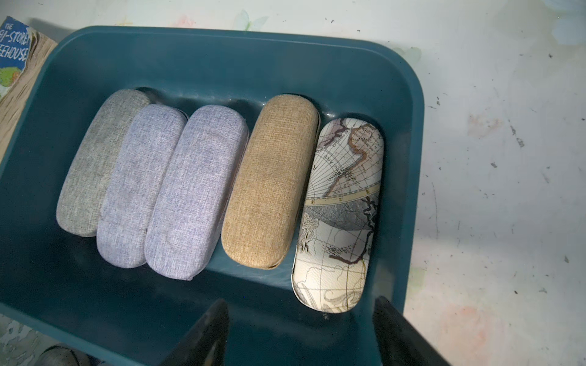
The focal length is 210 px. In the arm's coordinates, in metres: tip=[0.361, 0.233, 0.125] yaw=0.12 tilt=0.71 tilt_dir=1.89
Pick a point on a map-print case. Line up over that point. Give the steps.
Map-print case: at (339, 215)
Going straight down, the gripper lands at: (309, 276)
Gap right in the image ≈ 0.025 m
Gap up in the image ≈ 0.045 m
Image right, in the arm's axes = (cos(yaw), sin(yaw)) = (cos(0.12), sin(0.12)) = (0.993, 0.120)
Image up, in the arm's axes = (-sin(yaw), cos(yaw)) = (-0.120, 0.993)
Move = gap right × image right + gap up × image up = 0.025 × (0.993, 0.120) + 0.045 × (-0.120, 0.993) = (0.019, 0.048) m
Goal = tip + move = (0.361, 0.233) + (0.019, 0.048) = (0.380, 0.281) m
Length of the move = √(0.019² + 0.048²) = 0.052 m
Lined up already (within 0.02 m)? 0.052 ≥ 0.02, so no
